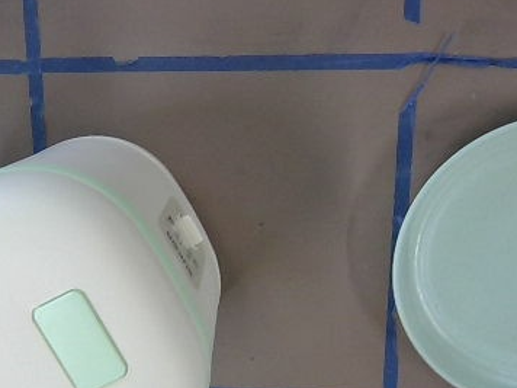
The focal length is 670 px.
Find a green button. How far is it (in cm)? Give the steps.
Pixel: (71, 327)
Endpoints: (55, 300), (106, 384)
Apparent span = √((106 − 55)² + (384 − 300)²) = 98 px
Physical span ≈ 4.3 cm
Depth = focal length × physical span ÷ apparent span = 670 × 4.3 ÷ 98 = 29.4 cm
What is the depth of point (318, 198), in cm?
45.0
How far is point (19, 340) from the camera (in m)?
0.290
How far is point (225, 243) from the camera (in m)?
0.465
